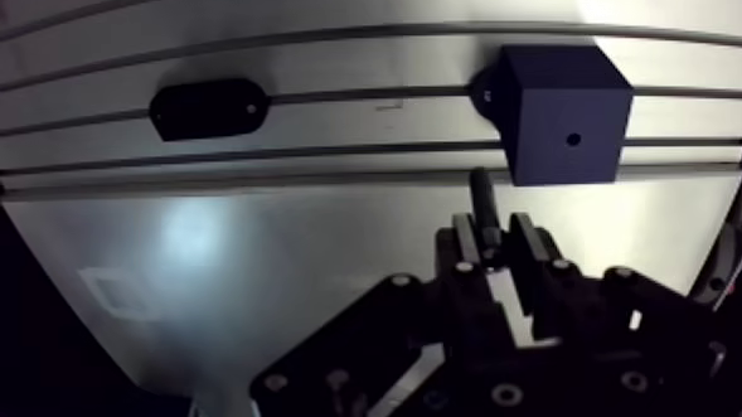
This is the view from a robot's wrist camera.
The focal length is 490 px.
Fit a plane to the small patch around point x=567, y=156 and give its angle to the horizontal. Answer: 1 degree
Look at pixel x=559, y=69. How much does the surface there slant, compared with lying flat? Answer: 86 degrees
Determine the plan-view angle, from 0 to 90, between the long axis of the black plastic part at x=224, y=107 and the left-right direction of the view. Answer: 2 degrees
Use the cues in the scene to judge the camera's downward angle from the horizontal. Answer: 51 degrees
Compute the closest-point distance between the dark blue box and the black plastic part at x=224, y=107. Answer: 16.3 cm
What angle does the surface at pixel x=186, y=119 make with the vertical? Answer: 67 degrees
